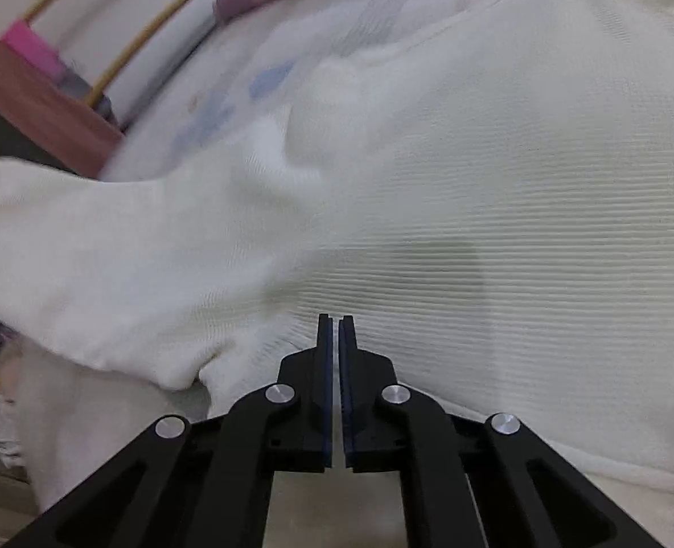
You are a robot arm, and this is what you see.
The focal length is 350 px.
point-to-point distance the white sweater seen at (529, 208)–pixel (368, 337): 8.8 centimeters
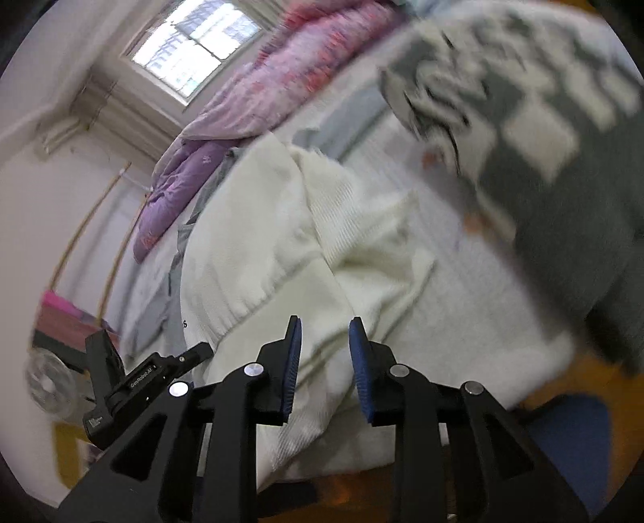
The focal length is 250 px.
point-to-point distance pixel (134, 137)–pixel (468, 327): 367.0 centimeters
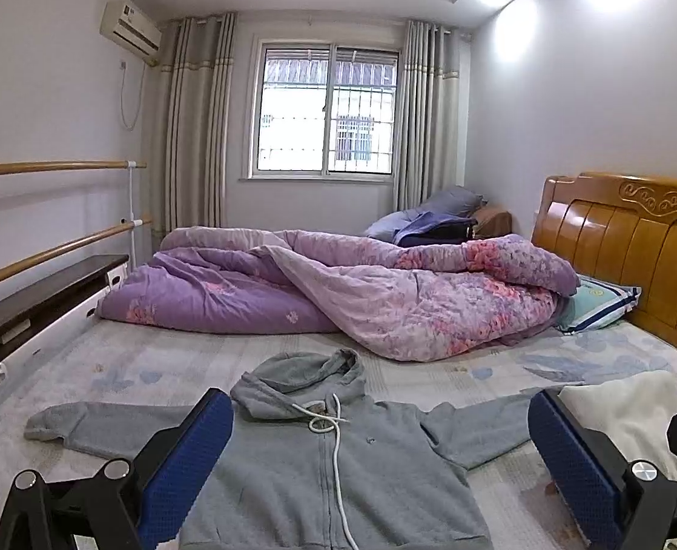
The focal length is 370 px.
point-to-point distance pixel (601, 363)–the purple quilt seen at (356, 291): 79.0 centimeters
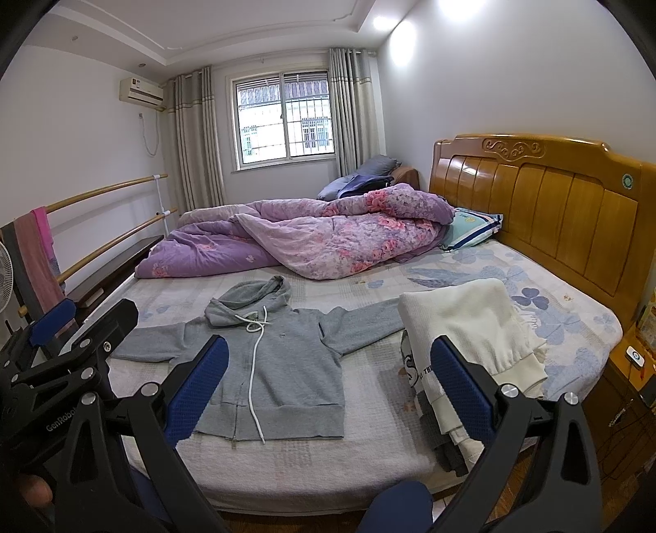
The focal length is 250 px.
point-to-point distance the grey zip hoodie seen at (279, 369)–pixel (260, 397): 9.3 centimeters
